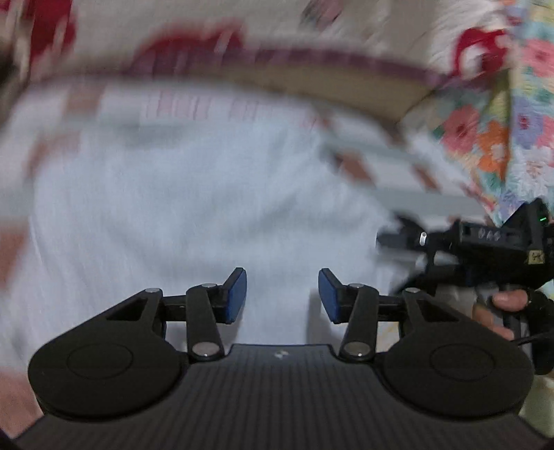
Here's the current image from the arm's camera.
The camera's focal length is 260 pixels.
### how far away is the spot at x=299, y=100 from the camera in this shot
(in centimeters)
The depth is 46.4 centimeters.

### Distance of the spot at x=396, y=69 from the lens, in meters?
Approximately 0.429 meters.

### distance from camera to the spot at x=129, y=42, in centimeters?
Its depth is about 28.0 centimeters.

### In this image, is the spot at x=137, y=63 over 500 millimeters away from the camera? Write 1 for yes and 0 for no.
0

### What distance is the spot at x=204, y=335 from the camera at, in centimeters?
Roughly 6.9 centimeters from the viewpoint.

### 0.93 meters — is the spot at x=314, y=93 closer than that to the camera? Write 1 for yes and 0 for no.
1

